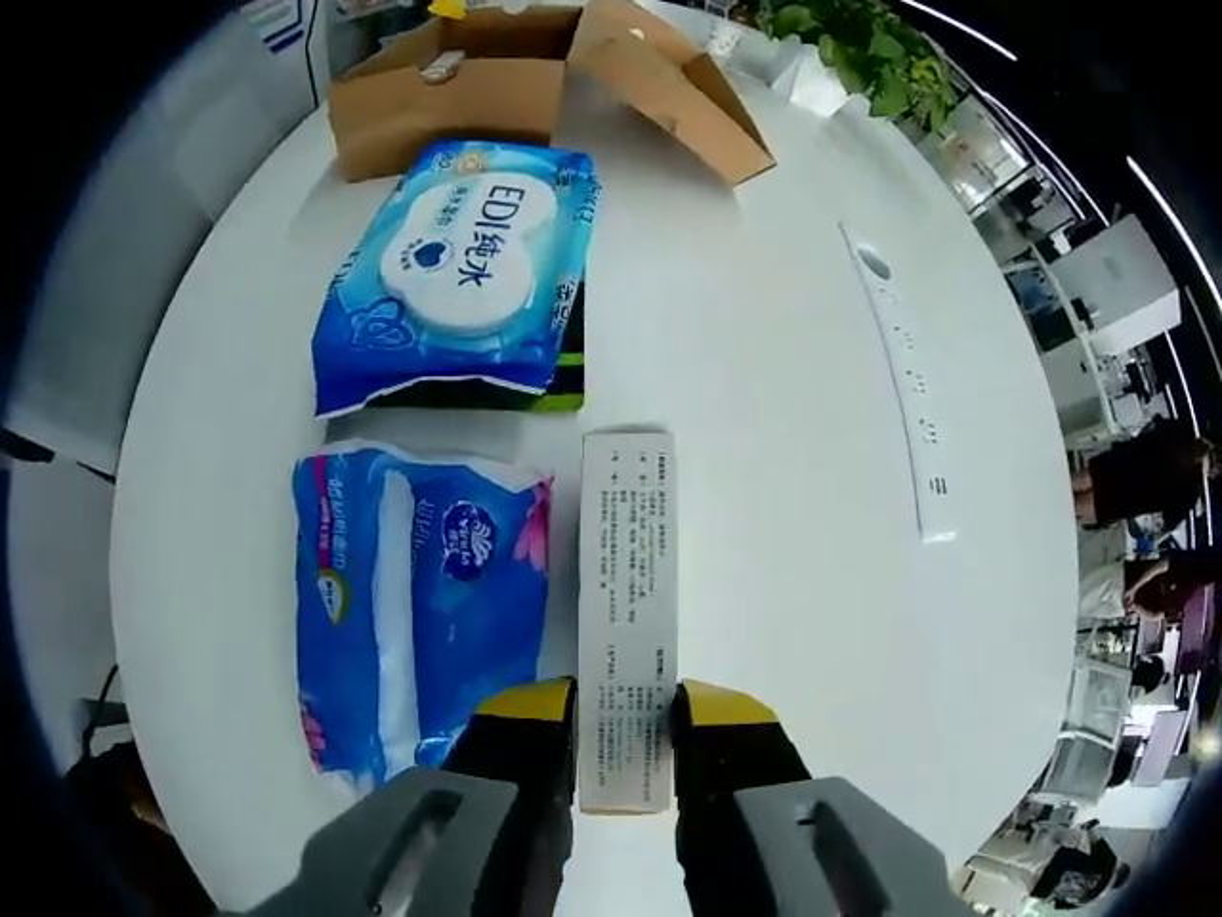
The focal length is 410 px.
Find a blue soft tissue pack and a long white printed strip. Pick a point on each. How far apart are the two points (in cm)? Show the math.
Blue soft tissue pack: pixel (455, 287), depth ≈ 13.8 cm
Long white printed strip: pixel (631, 558), depth ≈ 11.3 cm
Gap across the image ≈ 12.4 cm
Depth gap = 13.8 - 11.3 = 2.5 cm
Total distance = √(gap across the image² + depth gap²) = √(12.4² + 2.5²) = 12.6 cm
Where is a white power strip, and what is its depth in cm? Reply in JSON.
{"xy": [898, 323], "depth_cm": 27.0}
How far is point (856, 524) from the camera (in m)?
0.21
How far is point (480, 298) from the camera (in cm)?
14.1
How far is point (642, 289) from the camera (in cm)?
20.5
